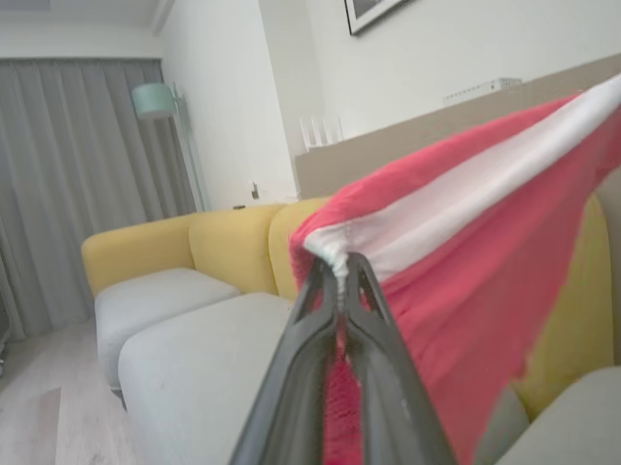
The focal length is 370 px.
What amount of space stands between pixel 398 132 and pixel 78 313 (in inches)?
116.91

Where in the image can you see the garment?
[475,249]

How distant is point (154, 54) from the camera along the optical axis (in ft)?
11.048

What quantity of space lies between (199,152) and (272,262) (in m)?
1.829

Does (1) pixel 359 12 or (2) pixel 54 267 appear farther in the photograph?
(2) pixel 54 267

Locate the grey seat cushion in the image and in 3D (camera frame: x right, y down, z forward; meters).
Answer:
(193, 379), at (-0.260, 0.331, 0.848)

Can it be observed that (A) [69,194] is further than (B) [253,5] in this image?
Yes

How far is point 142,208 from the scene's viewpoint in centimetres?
333.0

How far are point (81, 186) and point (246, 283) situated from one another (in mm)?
2081

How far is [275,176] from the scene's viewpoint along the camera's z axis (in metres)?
2.044

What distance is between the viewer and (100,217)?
3159 millimetres

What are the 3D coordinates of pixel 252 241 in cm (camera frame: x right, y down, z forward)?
(-25.7, 4.3, 169.2)

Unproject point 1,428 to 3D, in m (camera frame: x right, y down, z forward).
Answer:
(-1.253, 0.800, 1.532)

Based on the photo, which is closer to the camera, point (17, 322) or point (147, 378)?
point (147, 378)

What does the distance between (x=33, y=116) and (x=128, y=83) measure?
2.501 feet

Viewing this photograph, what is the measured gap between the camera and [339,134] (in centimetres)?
193.1

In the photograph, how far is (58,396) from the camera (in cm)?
173.1

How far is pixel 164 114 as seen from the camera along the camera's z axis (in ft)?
9.797

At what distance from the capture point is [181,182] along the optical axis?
3.513 m
